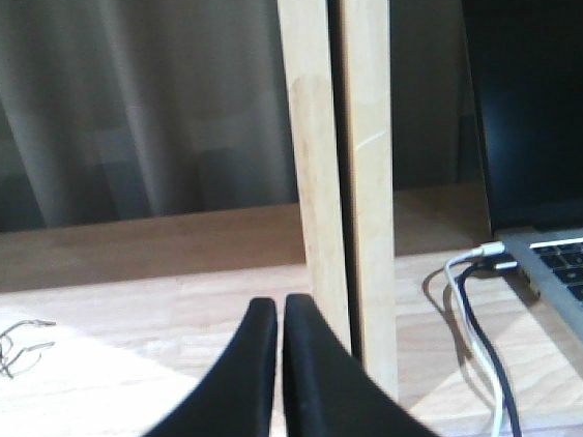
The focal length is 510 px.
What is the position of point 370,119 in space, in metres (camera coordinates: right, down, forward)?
(0.033, -0.042, 0.219)

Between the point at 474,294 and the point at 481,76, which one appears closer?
the point at 474,294

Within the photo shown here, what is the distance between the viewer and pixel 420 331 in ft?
1.195

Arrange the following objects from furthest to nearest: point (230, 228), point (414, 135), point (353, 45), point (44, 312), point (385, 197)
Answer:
point (414, 135), point (230, 228), point (44, 312), point (385, 197), point (353, 45)

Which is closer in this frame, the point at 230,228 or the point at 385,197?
the point at 385,197

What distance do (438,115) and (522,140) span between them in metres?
0.161

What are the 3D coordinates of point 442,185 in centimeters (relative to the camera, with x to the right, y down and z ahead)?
(16.5, -3.6, 56.6)

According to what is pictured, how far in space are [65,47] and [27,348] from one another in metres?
0.339

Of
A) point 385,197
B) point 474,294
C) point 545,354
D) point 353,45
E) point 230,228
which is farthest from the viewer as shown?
point 230,228

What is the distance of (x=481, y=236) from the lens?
0.463m

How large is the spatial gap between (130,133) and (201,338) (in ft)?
1.056

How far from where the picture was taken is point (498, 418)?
29.9 cm

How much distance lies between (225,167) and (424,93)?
0.250 m

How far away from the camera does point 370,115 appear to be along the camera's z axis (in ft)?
0.716

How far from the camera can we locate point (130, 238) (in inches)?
21.00

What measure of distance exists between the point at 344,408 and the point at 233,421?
0.016 metres

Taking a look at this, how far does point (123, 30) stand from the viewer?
1.807 feet

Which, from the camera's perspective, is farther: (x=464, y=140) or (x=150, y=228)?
(x=464, y=140)

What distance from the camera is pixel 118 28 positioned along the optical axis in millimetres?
549

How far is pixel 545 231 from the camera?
432mm

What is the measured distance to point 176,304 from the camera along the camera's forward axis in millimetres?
419

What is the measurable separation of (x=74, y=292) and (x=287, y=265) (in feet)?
0.618

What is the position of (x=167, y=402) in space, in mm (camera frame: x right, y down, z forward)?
(-79, 117, 331)
